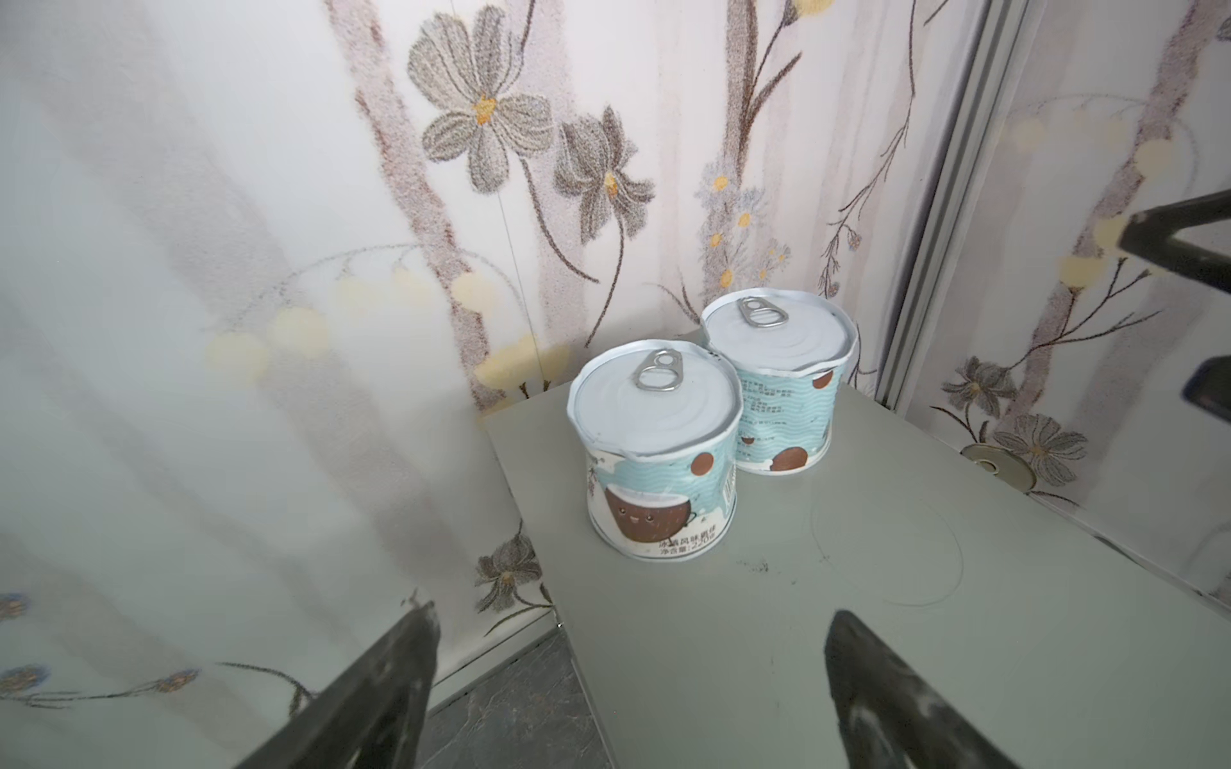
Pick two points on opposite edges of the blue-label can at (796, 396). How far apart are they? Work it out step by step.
True size ≈ 9.2 cm
Endpoints: (769, 289), (813, 464)
Size in pixels = √((813 - 769)² + (464 - 289)²) = 180 px
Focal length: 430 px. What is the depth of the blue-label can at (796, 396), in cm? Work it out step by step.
Depth = focal length · true size / size in pixels = 430 · 9.2 / 180 = 22.0 cm
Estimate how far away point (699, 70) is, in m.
0.367
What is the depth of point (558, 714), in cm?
45.3
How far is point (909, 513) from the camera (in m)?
0.199
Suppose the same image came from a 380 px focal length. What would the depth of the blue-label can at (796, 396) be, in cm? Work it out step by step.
Depth = focal length · true size / size in pixels = 380 · 9.2 / 180 = 19.4 cm
